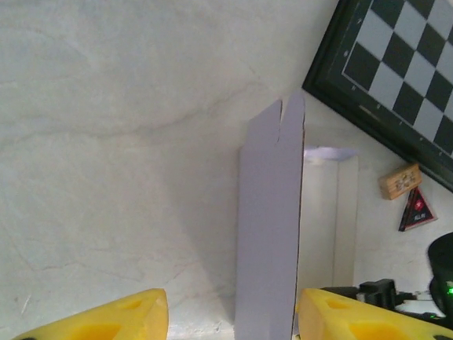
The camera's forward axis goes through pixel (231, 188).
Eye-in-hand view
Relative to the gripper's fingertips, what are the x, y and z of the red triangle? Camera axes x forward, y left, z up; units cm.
(33.2, -25.7, 0.2)
